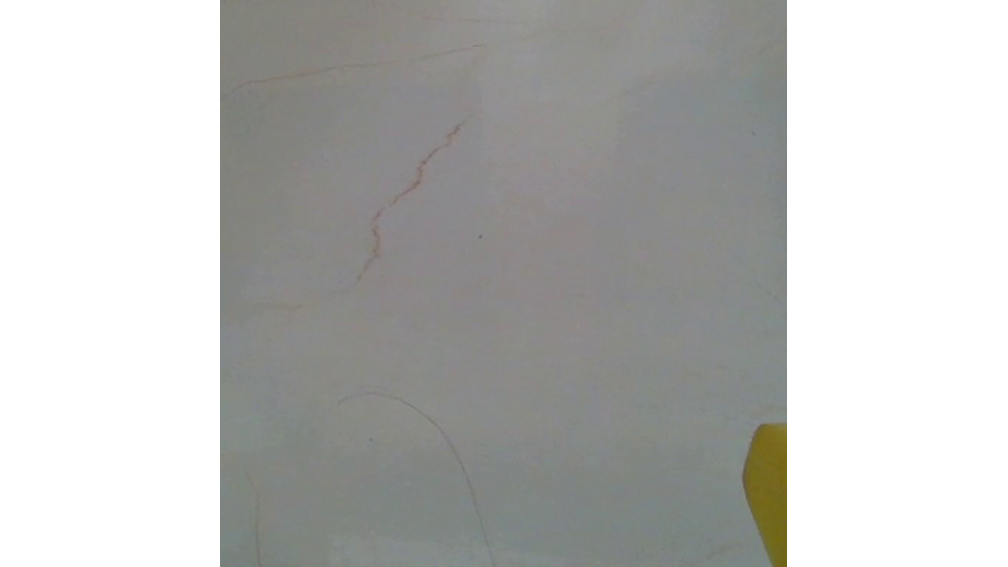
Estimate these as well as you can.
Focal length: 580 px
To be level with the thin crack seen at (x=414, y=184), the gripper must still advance 15.5 cm.
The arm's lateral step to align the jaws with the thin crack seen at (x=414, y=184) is 1.7 cm left.
